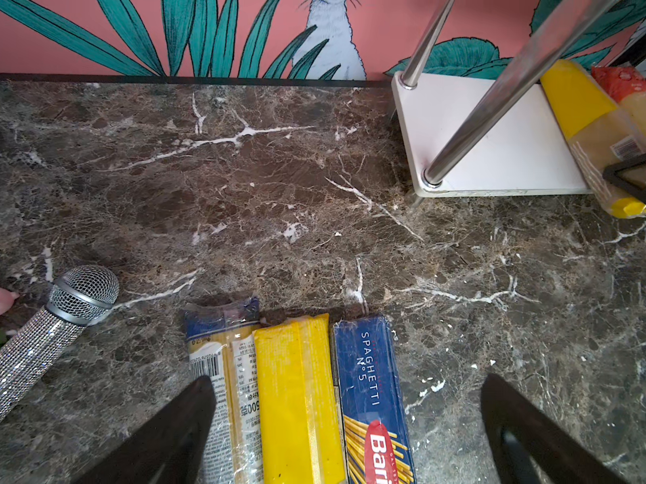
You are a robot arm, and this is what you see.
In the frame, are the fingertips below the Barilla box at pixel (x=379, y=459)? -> No.
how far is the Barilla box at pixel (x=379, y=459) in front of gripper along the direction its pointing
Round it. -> The Barilla box lies ahead of the gripper tips, along the gripper axis, by 0.08m.
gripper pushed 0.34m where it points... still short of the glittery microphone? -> no
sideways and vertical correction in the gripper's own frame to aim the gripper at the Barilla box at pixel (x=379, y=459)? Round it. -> Aligning the claw with the Barilla box at pixel (x=379, y=459) in gripper coordinates takes 0.03m to the right and 0.22m down.
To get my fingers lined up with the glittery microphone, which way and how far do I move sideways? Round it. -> The TCP must translate sideways to align with the glittery microphone, by 0.24m to the left.
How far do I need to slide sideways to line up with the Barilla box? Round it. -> Relative to the jaws, the side-to-side position of the Barilla box is 0.03m to the right.
